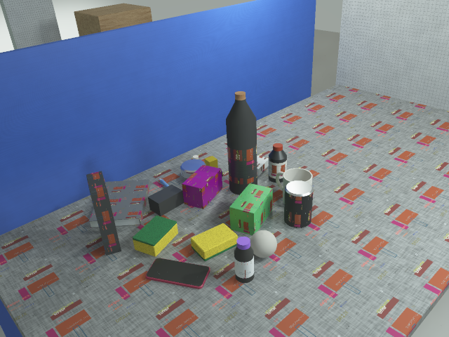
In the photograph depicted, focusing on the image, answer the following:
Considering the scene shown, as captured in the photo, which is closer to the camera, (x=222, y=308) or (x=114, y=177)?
(x=222, y=308)

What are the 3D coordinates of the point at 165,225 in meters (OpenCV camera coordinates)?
(-0.156, 0.149, 1.082)

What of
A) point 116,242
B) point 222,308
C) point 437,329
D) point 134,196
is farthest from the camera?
point 437,329

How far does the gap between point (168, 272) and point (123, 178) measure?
0.692 metres

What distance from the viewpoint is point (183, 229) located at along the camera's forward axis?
1128 millimetres

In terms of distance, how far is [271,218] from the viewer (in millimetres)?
1148

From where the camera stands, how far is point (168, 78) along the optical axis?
61.78 inches

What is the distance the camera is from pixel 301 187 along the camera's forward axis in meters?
1.076

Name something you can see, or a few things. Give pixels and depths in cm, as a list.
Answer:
- book (126, 201): 121.6 cm
- can (298, 203): 106.1 cm

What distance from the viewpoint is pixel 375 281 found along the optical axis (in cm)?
92.7

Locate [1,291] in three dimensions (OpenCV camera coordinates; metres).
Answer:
(-0.521, 0.288, 0.961)

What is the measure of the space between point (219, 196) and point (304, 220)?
0.289 m

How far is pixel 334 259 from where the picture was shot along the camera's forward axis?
3.269ft

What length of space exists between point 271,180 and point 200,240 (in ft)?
1.246

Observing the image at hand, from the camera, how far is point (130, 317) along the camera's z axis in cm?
87.6

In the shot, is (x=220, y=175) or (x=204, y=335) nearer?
(x=204, y=335)

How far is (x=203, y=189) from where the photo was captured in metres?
1.181

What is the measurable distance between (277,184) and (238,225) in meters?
0.219
